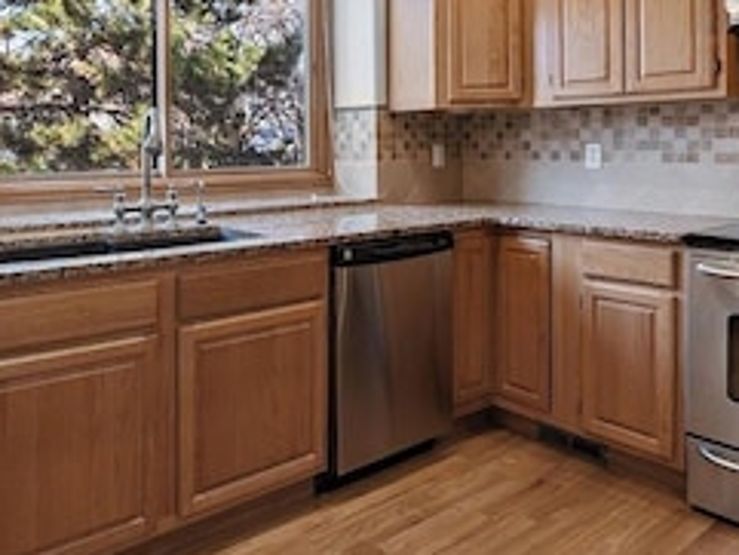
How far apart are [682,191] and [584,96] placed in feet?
1.85

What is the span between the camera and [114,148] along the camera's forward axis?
115 inches

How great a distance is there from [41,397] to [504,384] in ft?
6.18

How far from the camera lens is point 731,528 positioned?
2651 millimetres

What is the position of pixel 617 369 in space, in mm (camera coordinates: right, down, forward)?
(842, 288, 2891)

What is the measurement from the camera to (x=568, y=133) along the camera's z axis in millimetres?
3557

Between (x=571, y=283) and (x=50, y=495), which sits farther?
(x=571, y=283)

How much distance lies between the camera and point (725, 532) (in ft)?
8.62

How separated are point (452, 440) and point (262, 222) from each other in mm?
1149

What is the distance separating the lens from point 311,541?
2442 mm

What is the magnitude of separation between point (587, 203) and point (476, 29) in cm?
93

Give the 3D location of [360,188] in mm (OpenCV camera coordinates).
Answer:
(-69, -446, 3611)

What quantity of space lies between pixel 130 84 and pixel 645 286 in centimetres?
207

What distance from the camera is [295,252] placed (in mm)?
2461

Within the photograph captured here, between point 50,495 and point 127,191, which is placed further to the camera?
point 127,191

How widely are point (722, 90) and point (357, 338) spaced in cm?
155

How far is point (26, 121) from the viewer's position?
2.65 meters

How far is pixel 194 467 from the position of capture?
89.7 inches

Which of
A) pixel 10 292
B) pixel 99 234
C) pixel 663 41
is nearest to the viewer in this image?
pixel 10 292

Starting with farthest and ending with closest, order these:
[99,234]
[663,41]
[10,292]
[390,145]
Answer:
[390,145] → [663,41] → [99,234] → [10,292]

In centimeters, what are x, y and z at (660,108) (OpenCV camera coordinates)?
(118, -73, 326)

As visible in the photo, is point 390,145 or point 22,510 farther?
point 390,145

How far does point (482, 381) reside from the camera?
324 cm
